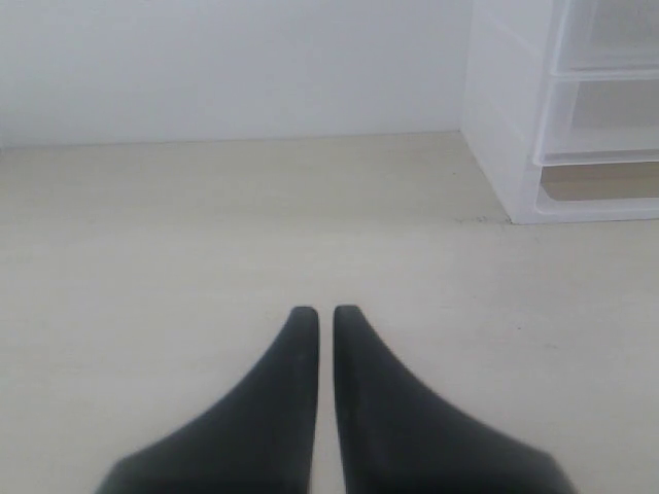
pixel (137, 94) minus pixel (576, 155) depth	19.8cm
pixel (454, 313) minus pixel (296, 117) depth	-27.5cm
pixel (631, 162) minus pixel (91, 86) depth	-15.9cm
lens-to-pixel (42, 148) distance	68.1cm
